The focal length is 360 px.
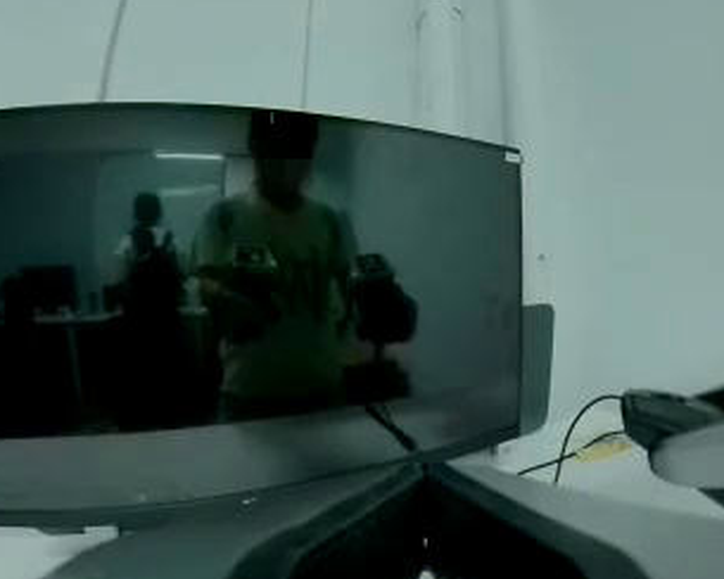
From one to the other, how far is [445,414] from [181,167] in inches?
13.73

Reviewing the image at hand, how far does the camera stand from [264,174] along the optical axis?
295 millimetres

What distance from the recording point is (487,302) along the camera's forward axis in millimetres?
381

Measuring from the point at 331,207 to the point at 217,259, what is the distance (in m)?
0.11

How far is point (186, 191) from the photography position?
276mm

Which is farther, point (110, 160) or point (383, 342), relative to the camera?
point (383, 342)

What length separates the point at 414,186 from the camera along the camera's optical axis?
340mm

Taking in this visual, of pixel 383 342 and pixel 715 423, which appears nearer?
pixel 715 423

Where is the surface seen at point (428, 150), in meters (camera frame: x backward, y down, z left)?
(-0.342, -0.141, -0.065)

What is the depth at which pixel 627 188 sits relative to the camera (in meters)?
0.61

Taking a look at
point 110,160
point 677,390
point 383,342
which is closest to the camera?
point 110,160

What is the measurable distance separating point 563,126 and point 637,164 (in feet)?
0.65

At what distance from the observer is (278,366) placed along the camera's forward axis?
31.1 centimetres

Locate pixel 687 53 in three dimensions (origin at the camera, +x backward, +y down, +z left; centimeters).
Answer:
(-44.2, -46.3, -61.3)

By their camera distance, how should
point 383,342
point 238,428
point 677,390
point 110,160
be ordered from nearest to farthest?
point 110,160 < point 238,428 < point 383,342 < point 677,390

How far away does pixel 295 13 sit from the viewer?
0.51 meters

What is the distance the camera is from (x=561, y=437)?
1.870 ft

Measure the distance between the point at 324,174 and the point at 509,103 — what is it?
51.6 centimetres

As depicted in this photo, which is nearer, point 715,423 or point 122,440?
point 715,423

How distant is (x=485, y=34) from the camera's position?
0.63 m

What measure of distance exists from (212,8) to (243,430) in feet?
1.95

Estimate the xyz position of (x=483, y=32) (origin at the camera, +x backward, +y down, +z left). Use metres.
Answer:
(-0.626, -0.547, -0.242)

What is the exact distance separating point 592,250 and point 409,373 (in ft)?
2.00
